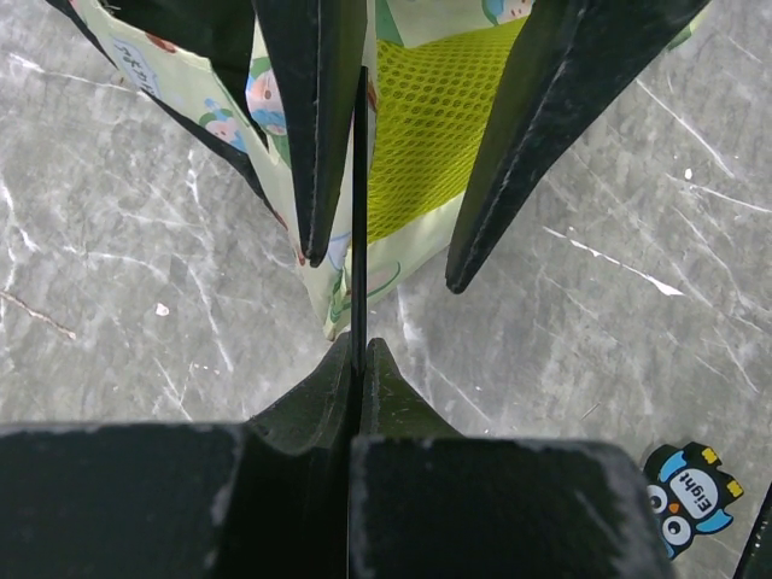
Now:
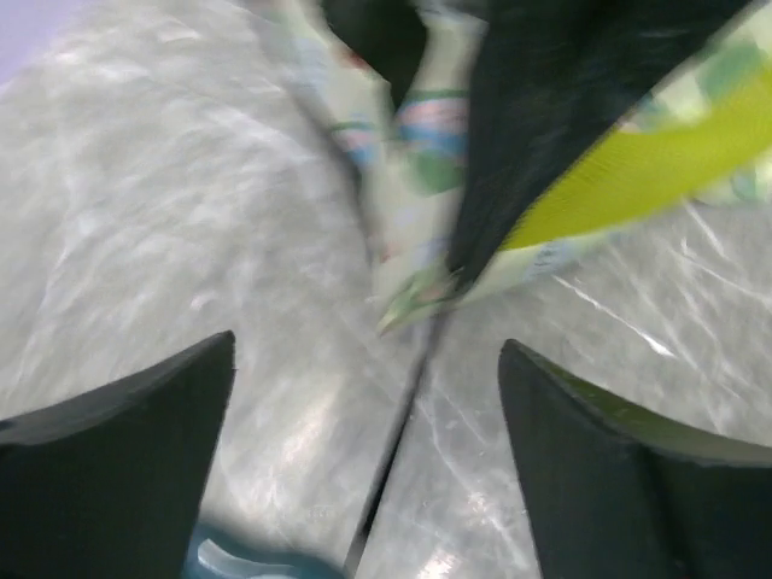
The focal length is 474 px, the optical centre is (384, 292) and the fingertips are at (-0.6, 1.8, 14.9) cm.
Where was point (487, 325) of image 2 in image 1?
[477, 292]
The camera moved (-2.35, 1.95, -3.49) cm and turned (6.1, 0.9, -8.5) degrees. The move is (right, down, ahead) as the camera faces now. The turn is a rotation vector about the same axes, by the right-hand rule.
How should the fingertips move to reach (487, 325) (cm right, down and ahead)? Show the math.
Match in image 1: (477, 292)
Lens distortion: small
Without the rotation = (477, 292) rotated by (-6.1, -0.9, 8.5) degrees = (465, 356)
Parallax in y = 356 - 325 = 31 px
Pixels from centre = 356 - 292 = 64 px
Depth = (focal length * move down - pixels from centre * move ahead) / parallax = (474 * 1.95 - 64 * (-3.49)) / 31 = (924.3 - (-223.36)) / 31 = 1147.66 / 31 = 37.0 cm
Right of the camera = (x - centre x) * depth / focal length = (487 - 384) * 37.0 / 474 = 8.0 cm
Down from the camera = (y - centre y) * depth / focal length = (325 - 292) * 37.0 / 474 = 2.6 cm
Offset = (right, down, depth) - fingertips = (8.0, 2.6, 37.0) - (-0.6, 1.8, 14.9) = (8.6, 0.8, 22.1) cm
If I closed now, would that point be between the fingertips? no
